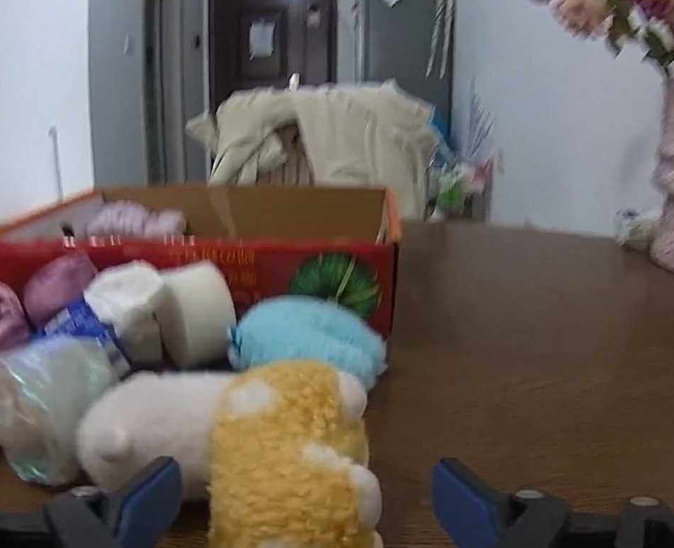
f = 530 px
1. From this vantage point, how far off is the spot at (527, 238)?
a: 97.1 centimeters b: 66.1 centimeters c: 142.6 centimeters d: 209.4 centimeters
b
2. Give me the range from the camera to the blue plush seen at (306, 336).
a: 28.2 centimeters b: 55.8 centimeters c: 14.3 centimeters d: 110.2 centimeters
a
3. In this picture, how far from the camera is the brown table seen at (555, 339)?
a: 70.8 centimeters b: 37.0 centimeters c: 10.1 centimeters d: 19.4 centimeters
b
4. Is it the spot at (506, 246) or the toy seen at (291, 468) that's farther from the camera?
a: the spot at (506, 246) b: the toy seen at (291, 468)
a
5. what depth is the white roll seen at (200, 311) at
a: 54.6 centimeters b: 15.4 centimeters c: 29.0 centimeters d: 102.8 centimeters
c
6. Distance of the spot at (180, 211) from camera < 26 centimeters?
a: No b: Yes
a
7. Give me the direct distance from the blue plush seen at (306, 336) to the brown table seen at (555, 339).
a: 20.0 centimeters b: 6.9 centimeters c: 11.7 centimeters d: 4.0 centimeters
a
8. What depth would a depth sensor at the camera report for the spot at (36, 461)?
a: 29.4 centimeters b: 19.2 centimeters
b
